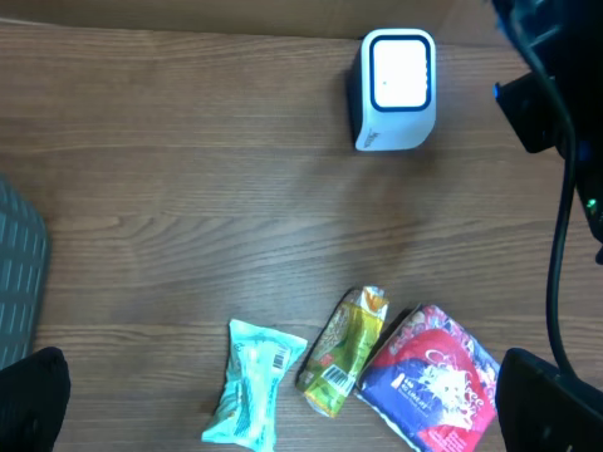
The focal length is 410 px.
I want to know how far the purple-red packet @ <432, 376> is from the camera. Around 415 millimeters
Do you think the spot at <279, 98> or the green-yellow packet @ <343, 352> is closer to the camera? The green-yellow packet @ <343, 352>
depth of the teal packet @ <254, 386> Around 413 millimeters
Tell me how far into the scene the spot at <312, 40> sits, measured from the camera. Around 556 millimeters
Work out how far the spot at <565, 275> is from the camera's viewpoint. Around 534 millimeters
